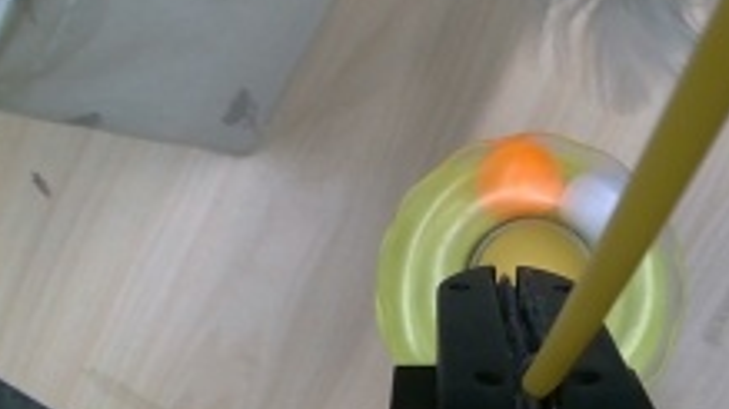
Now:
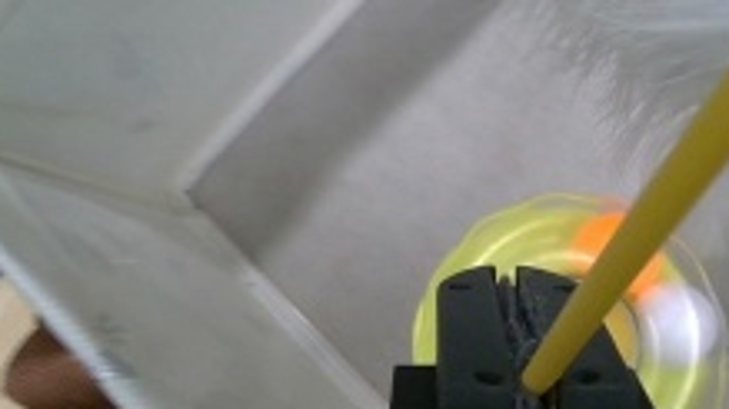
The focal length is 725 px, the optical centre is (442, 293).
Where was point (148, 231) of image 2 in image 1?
out of view
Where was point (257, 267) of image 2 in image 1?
out of view
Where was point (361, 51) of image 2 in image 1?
out of view
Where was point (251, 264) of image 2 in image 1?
out of view
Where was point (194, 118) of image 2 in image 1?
out of view
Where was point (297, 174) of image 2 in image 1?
out of view
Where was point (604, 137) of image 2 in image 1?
out of view
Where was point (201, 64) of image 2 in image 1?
out of view
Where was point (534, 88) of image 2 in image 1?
out of view
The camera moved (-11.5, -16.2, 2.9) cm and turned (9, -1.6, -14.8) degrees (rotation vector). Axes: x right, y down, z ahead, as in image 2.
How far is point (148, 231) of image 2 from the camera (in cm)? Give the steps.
In image 1: out of view, so can't triangulate
Depth ≈ 32.0 cm
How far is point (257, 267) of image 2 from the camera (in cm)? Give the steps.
In image 1: out of view, so can't triangulate
Depth ≈ 38.4 cm
